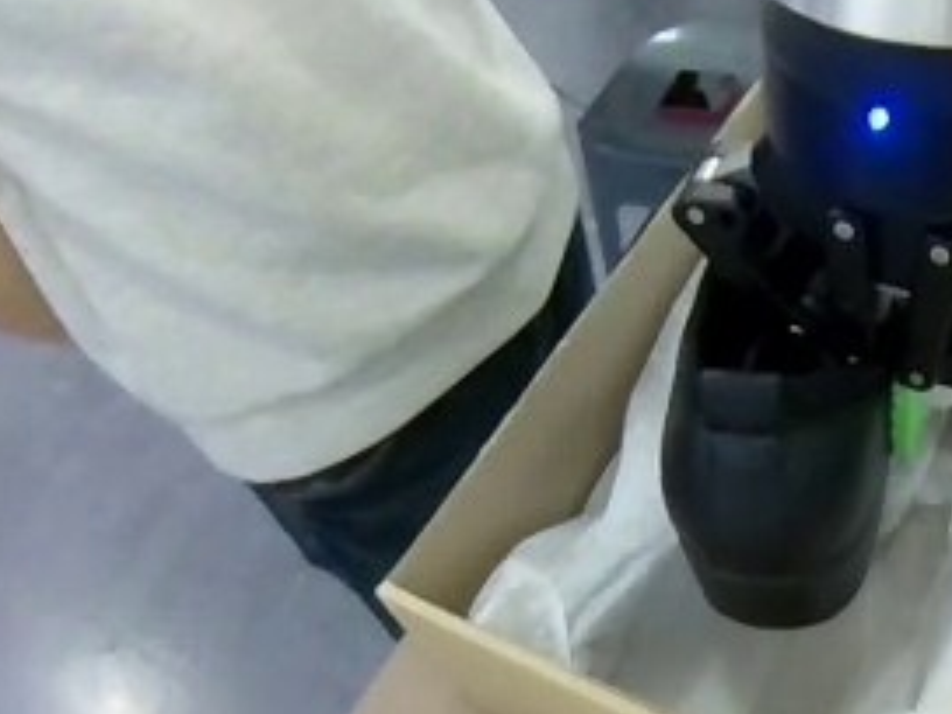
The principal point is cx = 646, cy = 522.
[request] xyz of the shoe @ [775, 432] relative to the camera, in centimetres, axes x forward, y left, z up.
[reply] (34.9, -3.5, 2.5)
